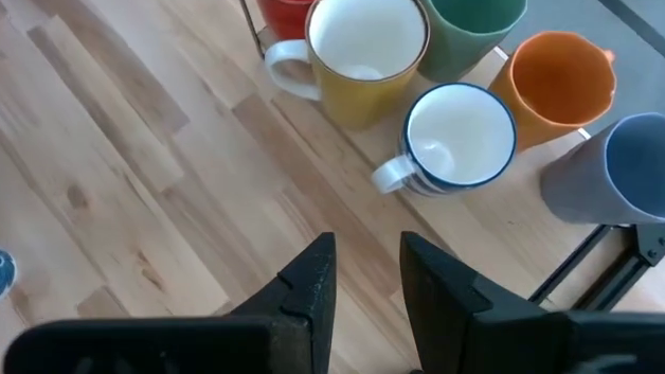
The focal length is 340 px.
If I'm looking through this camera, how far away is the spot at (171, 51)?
Estimated at 436 millimetres.

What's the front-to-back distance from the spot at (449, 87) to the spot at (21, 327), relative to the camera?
The spot at (21, 327) is farther by 100 millimetres.

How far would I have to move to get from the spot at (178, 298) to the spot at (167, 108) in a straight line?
Looks like 224 millimetres.

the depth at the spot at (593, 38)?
I'd say 1418 millimetres.

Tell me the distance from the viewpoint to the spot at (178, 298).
The spot at (178, 298) sits about 373 millimetres away.

